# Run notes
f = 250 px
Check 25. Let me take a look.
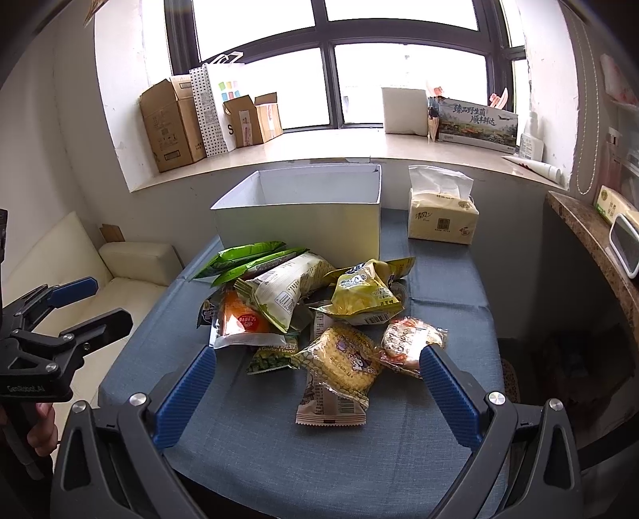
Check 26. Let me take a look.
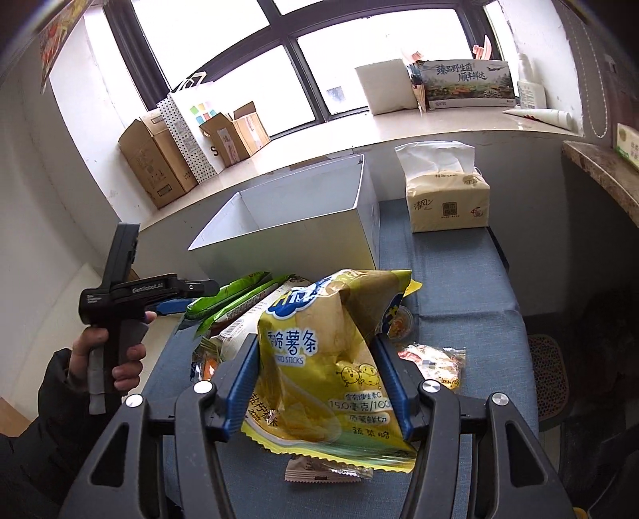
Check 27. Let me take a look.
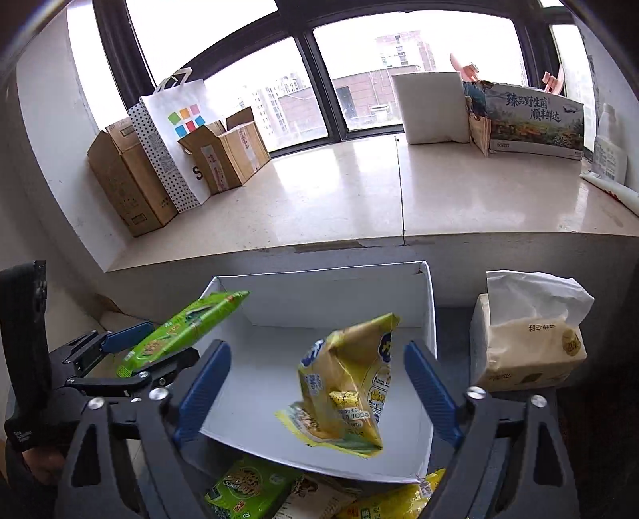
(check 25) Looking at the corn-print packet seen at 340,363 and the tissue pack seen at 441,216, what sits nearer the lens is the corn-print packet.
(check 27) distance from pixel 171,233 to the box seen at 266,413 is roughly 20 inches
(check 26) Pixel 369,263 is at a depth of 12 inches.
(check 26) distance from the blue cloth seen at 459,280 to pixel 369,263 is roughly 5 inches
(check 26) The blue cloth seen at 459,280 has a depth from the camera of 11 inches.
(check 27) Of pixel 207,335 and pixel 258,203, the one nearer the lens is pixel 207,335.
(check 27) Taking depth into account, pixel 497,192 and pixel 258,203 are 17 inches apart.
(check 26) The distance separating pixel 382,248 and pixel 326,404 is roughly 13 inches.
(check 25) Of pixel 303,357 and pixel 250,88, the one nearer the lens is pixel 303,357.
